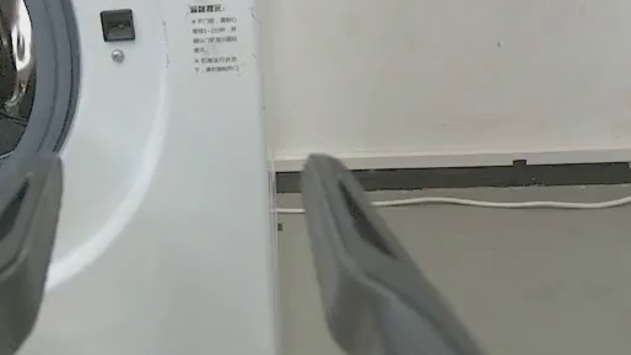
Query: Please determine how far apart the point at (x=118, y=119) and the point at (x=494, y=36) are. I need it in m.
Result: ~0.676 m
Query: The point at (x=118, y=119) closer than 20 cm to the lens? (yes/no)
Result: no
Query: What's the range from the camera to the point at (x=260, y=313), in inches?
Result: ~19.4 in
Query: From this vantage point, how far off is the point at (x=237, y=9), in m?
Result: ~0.364 m
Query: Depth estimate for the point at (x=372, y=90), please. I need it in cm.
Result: ~97.0 cm
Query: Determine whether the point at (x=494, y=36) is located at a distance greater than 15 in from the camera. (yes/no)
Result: yes
